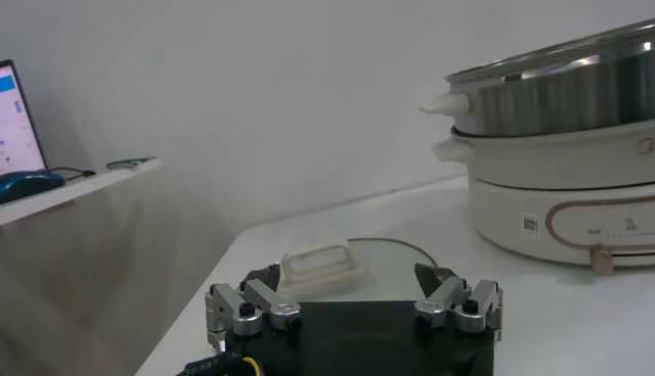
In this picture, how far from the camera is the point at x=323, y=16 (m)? Roughly 0.670m from the viewpoint.
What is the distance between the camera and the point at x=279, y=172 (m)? Maybe 0.763m.
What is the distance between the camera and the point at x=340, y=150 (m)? 0.743m or so.
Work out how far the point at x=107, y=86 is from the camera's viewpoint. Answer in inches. 28.8in.
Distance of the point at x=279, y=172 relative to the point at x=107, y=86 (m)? They're about 0.420m apart.
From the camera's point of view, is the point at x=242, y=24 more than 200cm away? No
